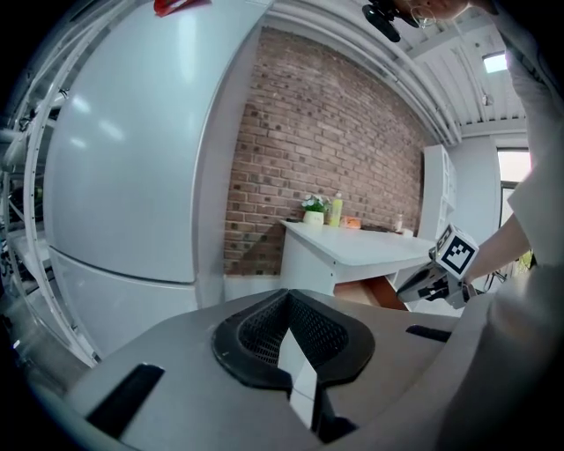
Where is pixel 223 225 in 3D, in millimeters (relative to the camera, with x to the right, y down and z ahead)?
(-303, 6, 618)

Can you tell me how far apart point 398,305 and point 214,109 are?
2.419ft

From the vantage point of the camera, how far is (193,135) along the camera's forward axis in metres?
0.14

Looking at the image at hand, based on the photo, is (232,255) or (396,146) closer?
(232,255)

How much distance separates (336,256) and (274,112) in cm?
91.1

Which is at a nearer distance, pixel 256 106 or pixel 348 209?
pixel 256 106

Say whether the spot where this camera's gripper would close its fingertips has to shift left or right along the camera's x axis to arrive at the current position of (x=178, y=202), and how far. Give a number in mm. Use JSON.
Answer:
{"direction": "left", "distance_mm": 156}

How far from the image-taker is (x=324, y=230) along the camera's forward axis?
625 millimetres

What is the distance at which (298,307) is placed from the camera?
0.09 m

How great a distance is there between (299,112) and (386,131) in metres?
0.94

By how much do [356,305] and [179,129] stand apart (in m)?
0.28

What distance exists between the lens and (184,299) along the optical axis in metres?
0.17

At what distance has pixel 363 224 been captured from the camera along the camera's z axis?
1030 mm

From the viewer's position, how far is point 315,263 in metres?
0.40

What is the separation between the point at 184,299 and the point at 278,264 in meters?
0.73

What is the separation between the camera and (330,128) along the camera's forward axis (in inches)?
32.00

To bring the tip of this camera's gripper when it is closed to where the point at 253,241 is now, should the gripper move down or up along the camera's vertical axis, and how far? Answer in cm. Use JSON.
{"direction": "down", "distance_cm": 5.3}

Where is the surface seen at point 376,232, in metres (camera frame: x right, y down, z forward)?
(0.661, 0.061, 0.853)

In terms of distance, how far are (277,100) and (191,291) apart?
3.464 feet

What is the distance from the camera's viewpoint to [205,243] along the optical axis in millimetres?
272

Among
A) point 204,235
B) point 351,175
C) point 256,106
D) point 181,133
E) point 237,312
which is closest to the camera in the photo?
point 237,312

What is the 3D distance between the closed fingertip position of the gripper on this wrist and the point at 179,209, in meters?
0.18

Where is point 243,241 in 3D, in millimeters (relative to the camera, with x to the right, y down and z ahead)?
(-254, 105, 791)

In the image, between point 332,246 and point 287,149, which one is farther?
point 287,149

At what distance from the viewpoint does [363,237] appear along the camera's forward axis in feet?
1.93

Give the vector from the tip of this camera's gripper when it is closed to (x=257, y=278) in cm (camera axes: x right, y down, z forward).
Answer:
(-19.1, 31.0, 73.5)

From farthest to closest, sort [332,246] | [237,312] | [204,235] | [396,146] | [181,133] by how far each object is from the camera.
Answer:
[396,146] > [332,246] > [204,235] > [181,133] > [237,312]
